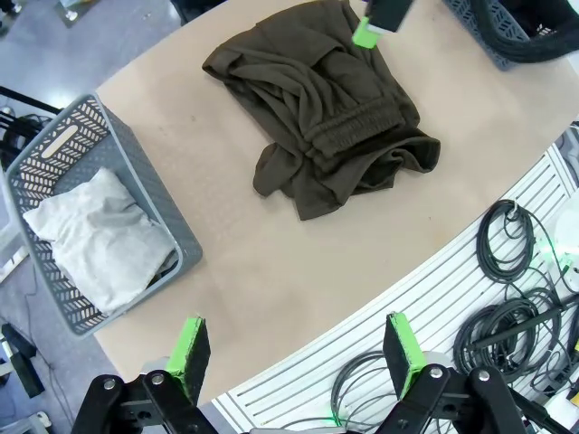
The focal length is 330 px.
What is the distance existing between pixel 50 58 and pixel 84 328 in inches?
78.49

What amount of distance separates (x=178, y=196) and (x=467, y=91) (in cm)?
54.2

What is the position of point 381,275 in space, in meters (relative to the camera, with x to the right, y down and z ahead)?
(0.145, 0.088, 0.492)

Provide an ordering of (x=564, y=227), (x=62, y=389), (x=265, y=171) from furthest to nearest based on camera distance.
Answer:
1. (x=62, y=389)
2. (x=564, y=227)
3. (x=265, y=171)

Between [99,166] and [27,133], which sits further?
[27,133]

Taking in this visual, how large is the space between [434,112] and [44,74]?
212.5 cm

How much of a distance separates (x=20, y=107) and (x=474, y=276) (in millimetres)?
2395

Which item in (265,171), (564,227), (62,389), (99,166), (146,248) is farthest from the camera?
(62,389)

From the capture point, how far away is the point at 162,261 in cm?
43.2

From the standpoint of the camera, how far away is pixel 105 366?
4.476 feet

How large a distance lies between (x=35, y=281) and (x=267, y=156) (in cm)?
169.5

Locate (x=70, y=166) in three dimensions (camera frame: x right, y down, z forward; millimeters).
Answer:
(-403, -97, 507)

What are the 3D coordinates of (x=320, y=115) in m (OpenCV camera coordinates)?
(0.045, -0.143, 0.434)

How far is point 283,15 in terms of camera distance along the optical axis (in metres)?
0.446

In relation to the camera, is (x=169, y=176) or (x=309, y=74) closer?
(x=309, y=74)

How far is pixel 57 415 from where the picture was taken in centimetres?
135.6

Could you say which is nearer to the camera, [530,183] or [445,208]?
[445,208]

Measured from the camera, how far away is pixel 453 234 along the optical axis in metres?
0.493

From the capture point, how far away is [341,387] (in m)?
0.614

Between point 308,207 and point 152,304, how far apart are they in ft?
0.982

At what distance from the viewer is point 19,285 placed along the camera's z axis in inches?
55.08

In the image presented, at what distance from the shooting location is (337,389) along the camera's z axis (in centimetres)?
60.5

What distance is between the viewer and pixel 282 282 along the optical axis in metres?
0.495
